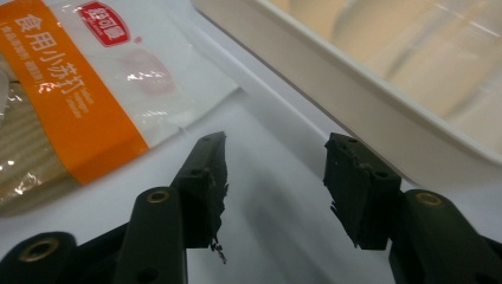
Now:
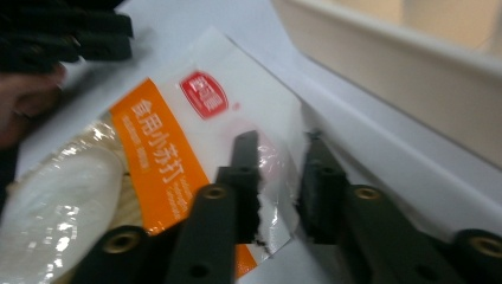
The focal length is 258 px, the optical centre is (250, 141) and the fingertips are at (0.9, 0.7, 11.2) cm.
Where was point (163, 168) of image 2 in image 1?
[61, 82]
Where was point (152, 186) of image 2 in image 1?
[48, 94]
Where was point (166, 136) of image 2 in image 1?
[61, 55]
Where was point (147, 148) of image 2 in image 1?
[38, 62]
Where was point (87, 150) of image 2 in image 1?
out of view
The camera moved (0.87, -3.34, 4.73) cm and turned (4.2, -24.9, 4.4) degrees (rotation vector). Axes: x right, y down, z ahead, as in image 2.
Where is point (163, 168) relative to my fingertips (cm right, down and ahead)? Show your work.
Same point in image 1: (61, 82)
Lens distortion: small
Without the rotation = (61, 82) rotated by (-4.2, 24.9, -4.4) degrees = (197, 119)
Shift in y = 119 − 168 = -49 px
Pixels from centre = 119 − 141 = -22 px
Depth = (focal length × move down − pixels from centre × move ahead) / shift = (258 × (-3.34) − (-22) × 4.73) / (-49) = (-861.72 − (-104.06)) / (-49) = -757.66 / (-49) = 15.5 cm
Right of the camera = (x − centre x) × depth / focal length = (163 − 250) × 15.5 / 258 = -5.2 cm
Down from the camera = (y − centre y) × depth / focal length = (168 − 141) × 15.5 / 258 = 1.6 cm
From the fingertips = (right, down, depth) − fingertips = (-5.2, 1.6, 15.5) − (0.9, 0.7, 11.2) = (-6.1, 0.9, 4.3) cm
Between the fingers? no
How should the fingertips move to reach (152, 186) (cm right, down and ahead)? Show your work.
Same point in image 1: (48, 94)
Lens distortion: small
Without the rotation = (48, 94) rotated by (-4.2, 24.9, -4.4) degrees = (189, 129)
Shift in y = 129 − 186 = -57 px
Pixels from centre = 129 − 141 = -12 px
Depth = (focal length × move down − pixels from centre × move ahead) / shift = (258 × (-3.34) − (-12) × 4.73) / (-57) = (-861.72 − (-56.76)) / (-57) = -804.96 / (-57) = 14.1 cm
Right of the camera = (x − centre x) × depth / focal length = (152 − 250) × 14.1 / 258 = -5.4 cm
Down from the camera = (y − centre y) × depth / focal length = (186 − 141) × 14.1 / 258 = 2.5 cm
From the fingertips = (right, down, depth) − fingertips = (-5.4, 2.5, 14.1) − (0.9, 0.7, 11.2) = (-6.3, 1.8, 2.9) cm
Between the fingers? no
